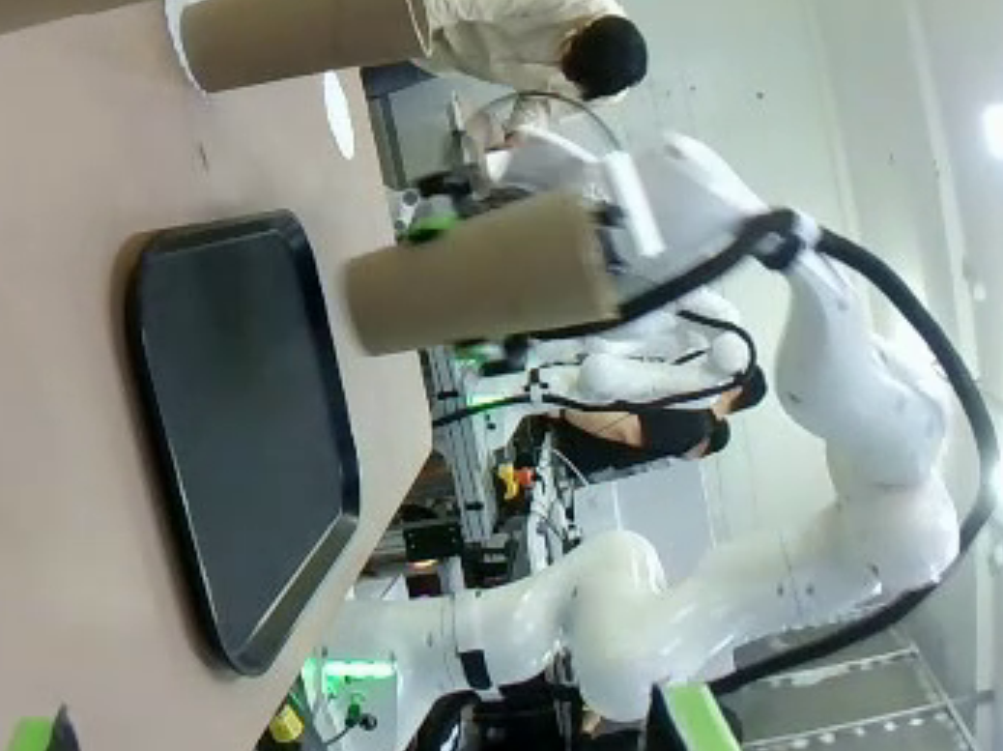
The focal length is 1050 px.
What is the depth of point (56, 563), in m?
0.45
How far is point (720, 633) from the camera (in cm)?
99.9
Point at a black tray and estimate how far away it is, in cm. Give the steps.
Location: (227, 303)
Edges: (205, 225), (291, 631)
Apparent size = sqrt((291 - 205)^2 + (631 - 225)^2) = 415 px
True size ≈ 27.3 cm
Depth = focal length * true size / apparent size = 1050 * 27.3 / 415 = 69.1 cm
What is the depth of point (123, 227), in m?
0.56
